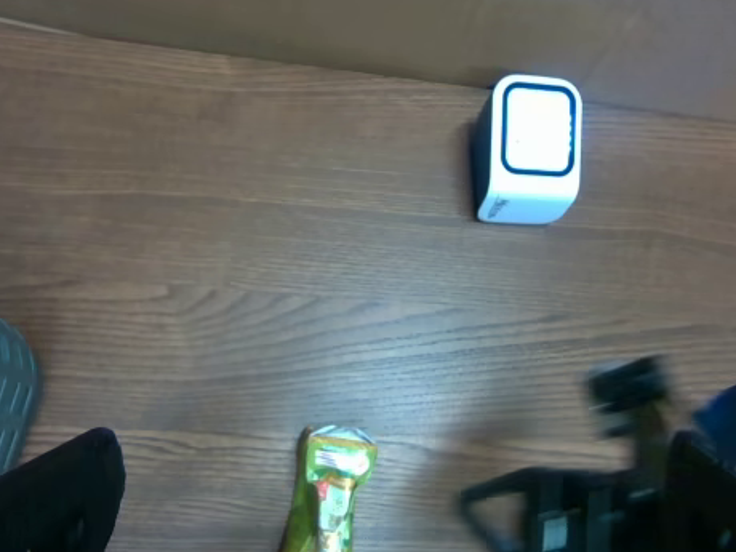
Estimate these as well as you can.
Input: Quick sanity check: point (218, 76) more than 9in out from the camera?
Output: yes
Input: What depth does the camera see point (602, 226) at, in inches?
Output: Around 21.5in.
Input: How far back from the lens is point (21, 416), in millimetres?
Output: The camera is 391mm from point (21, 416).
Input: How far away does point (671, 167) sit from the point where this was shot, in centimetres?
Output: 58.2cm, roughly.
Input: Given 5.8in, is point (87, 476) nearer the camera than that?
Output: yes
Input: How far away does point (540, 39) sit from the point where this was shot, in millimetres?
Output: I'd estimate 515mm.
